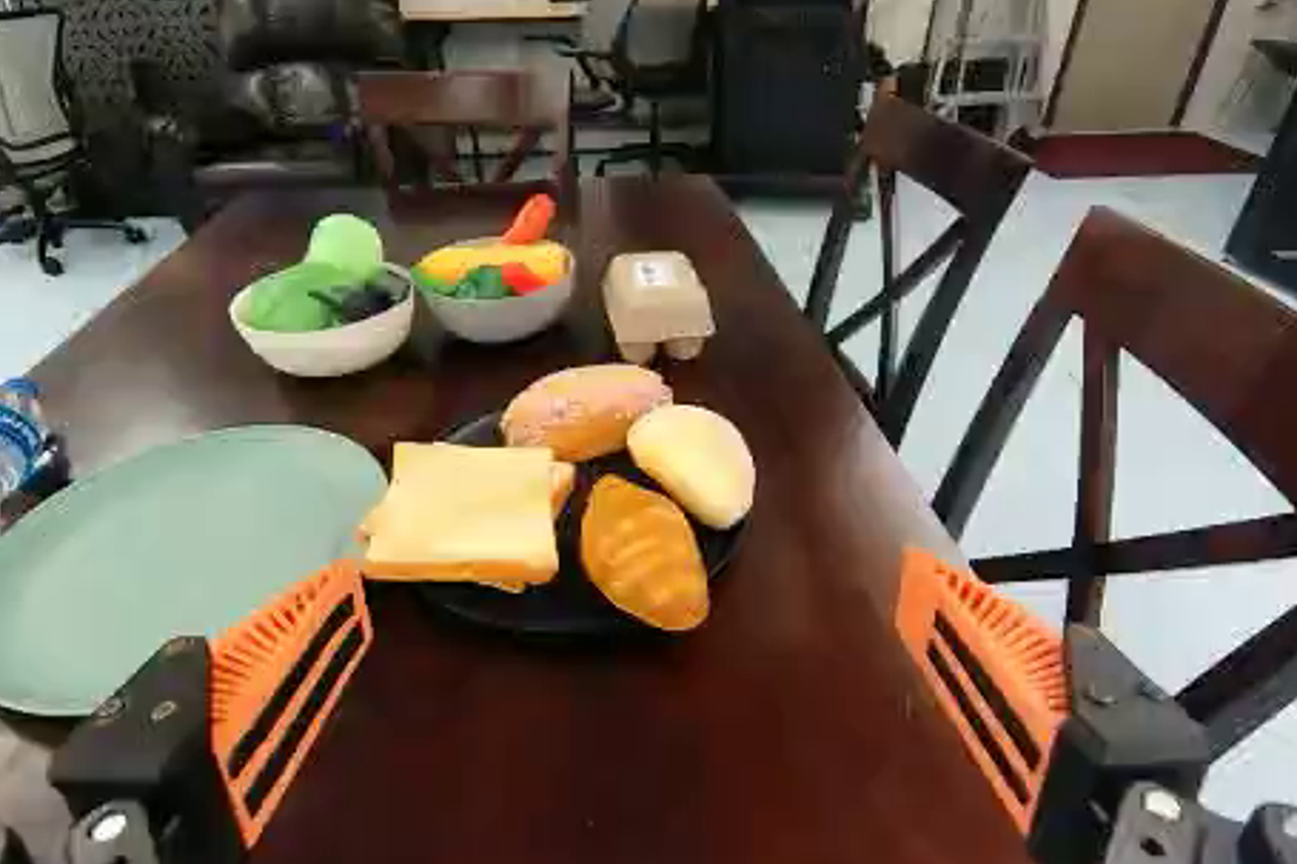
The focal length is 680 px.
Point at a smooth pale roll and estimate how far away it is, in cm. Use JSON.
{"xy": [682, 443], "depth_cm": 47.4}
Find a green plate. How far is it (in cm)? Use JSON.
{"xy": [163, 548], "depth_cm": 45.5}
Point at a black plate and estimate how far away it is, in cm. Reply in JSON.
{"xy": [568, 605], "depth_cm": 41.4}
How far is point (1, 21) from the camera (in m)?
2.353
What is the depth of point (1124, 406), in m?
1.886
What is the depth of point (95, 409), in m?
0.608
